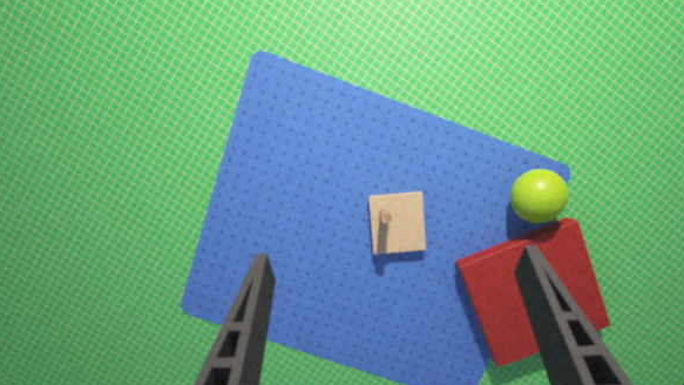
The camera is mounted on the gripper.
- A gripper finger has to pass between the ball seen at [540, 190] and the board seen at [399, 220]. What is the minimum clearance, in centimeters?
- 8.9 cm
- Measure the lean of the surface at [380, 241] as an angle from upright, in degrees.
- 90°
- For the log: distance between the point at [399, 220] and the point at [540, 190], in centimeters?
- 14.0 cm
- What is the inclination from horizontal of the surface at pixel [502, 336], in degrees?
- 0°
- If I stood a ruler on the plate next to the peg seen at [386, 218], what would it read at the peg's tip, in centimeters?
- 3.8 cm
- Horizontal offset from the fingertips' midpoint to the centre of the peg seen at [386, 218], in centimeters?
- 1.8 cm
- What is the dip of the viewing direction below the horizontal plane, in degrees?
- 84°
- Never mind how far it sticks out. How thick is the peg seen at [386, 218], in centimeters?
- 1.0 cm
